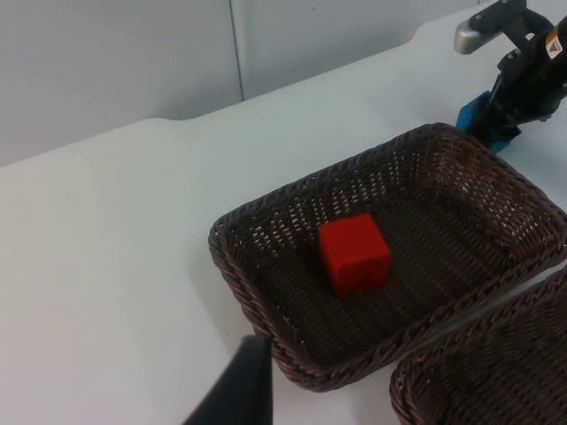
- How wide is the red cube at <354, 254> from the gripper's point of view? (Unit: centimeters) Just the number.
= 5.8
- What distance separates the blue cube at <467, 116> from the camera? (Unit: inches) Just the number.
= 24.1
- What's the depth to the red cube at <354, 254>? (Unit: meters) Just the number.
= 0.469
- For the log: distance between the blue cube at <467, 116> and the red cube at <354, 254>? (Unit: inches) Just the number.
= 9.8
